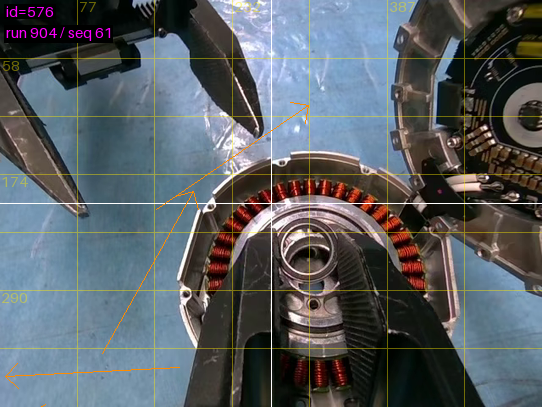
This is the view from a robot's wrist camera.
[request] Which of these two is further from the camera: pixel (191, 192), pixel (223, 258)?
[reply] pixel (191, 192)
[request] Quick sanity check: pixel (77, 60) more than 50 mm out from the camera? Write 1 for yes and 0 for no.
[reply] 1
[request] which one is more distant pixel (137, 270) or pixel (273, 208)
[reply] pixel (137, 270)
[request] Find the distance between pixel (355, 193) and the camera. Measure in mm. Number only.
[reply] 124
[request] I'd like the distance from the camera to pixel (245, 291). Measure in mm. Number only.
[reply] 69
